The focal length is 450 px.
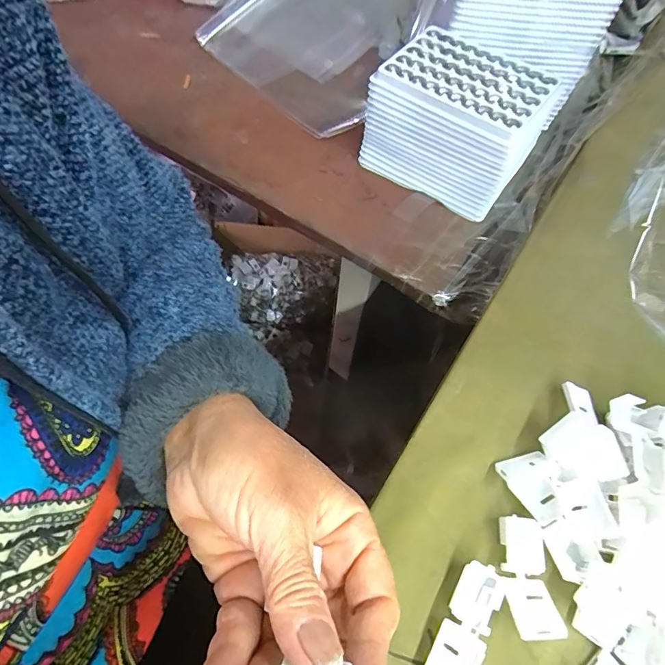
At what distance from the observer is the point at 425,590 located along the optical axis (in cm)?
21.9

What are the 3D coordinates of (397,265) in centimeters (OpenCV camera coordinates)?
(5.2, -5.4, 35.8)

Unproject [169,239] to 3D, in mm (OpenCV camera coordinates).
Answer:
(-115, -66, 315)

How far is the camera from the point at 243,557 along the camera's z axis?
19.8 cm

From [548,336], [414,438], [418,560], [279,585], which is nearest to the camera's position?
[279,585]

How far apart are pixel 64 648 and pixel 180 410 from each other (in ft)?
0.613

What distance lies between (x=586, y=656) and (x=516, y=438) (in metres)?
0.102

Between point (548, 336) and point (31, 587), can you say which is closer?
point (31, 587)

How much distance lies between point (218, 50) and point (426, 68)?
27.2cm

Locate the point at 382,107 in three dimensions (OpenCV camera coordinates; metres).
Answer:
(0.041, -0.185, 0.366)

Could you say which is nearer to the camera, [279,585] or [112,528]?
[279,585]

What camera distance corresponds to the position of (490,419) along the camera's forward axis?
26.2 centimetres

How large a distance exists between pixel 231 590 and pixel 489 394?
0.174 metres

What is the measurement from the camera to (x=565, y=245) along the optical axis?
0.327 metres

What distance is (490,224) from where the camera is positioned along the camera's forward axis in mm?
379

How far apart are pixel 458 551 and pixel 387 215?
0.269 meters

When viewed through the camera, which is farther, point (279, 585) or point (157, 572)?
point (157, 572)

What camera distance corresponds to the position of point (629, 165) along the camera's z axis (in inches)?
14.01

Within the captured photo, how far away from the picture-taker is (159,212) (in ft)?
0.970

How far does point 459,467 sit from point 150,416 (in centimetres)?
16.3

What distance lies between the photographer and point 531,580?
21.7cm

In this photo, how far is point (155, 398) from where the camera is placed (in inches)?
8.10

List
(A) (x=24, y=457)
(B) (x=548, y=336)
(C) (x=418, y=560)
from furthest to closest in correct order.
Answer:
(B) (x=548, y=336)
(C) (x=418, y=560)
(A) (x=24, y=457)
